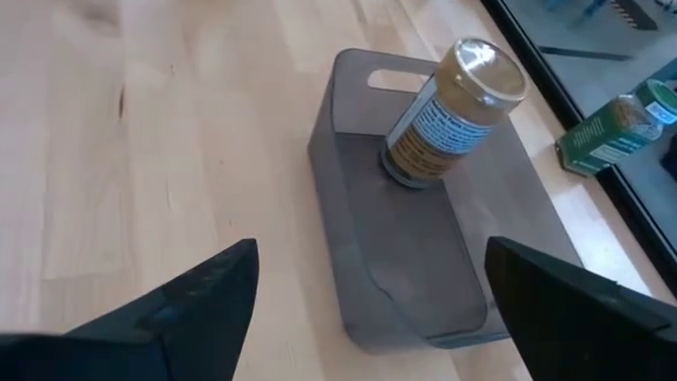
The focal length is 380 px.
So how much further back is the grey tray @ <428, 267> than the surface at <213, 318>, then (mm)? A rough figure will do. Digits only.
217

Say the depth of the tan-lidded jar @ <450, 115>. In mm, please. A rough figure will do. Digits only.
253

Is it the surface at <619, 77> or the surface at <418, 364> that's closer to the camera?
surface at <418, 364>

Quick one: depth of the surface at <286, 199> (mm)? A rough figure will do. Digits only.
278

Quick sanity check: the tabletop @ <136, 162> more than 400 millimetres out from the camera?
Nope

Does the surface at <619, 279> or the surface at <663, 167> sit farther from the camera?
surface at <663, 167>

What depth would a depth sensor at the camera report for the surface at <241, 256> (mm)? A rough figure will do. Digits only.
92

